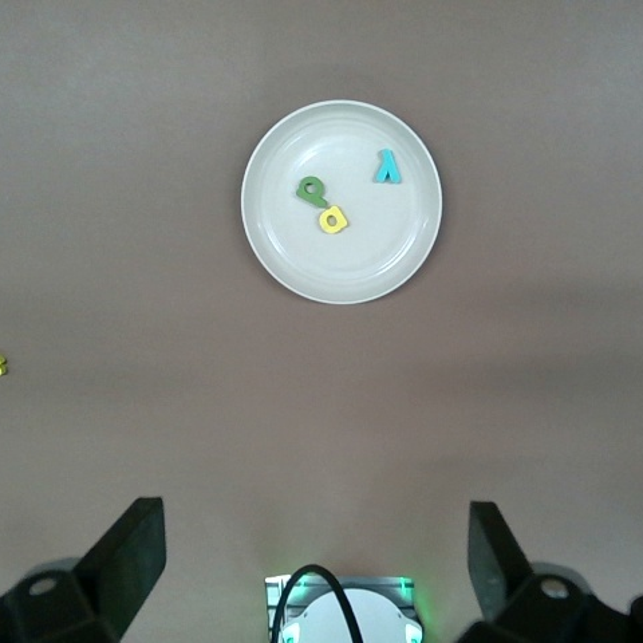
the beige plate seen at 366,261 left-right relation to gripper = Right
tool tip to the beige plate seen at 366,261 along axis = 0.397 m
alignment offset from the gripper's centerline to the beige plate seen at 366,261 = Right by 0.026 m and up by 0.080 m
